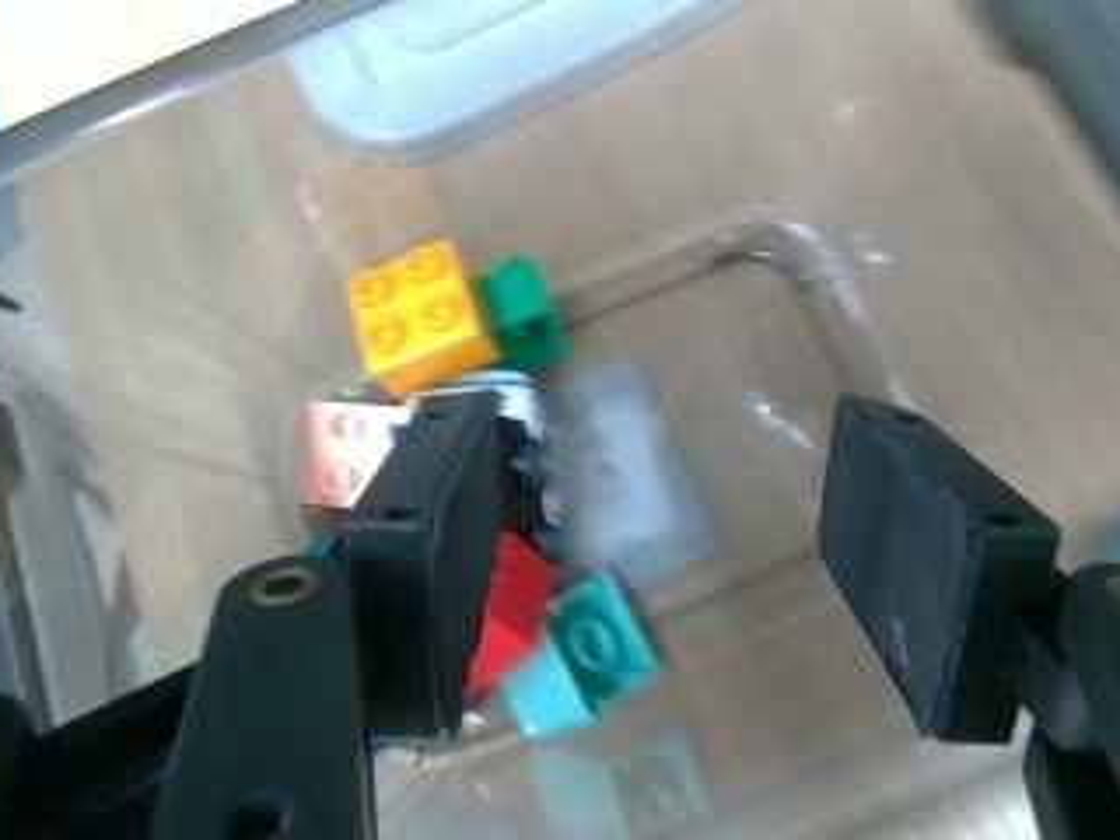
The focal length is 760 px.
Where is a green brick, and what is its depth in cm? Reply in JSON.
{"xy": [523, 313], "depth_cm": 22.2}
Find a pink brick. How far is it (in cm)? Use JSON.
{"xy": [337, 453], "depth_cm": 22.9}
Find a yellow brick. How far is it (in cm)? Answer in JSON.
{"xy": [411, 313], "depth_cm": 20.5}
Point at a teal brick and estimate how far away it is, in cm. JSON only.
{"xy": [600, 638], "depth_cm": 21.3}
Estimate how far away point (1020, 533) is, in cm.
7.1
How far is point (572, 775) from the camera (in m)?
0.23
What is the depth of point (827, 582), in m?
0.23
